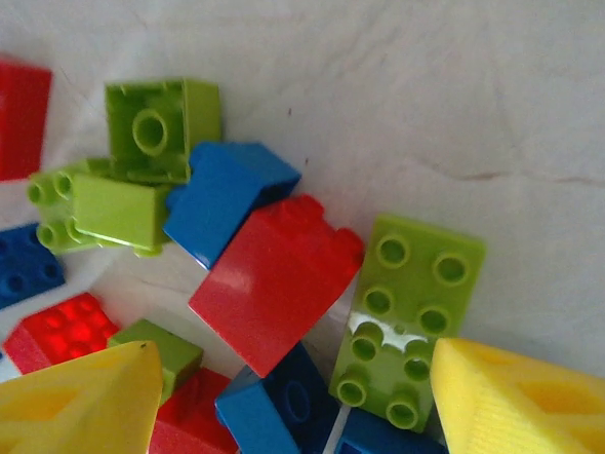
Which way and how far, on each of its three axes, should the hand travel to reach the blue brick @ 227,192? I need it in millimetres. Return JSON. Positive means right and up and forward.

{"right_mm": -18, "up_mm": 28, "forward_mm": 32}

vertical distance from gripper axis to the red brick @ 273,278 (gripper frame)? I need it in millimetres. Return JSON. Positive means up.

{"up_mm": 8}

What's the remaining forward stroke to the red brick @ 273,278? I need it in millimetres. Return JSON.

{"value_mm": 21}

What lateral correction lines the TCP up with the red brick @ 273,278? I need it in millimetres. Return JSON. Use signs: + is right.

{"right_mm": -6}

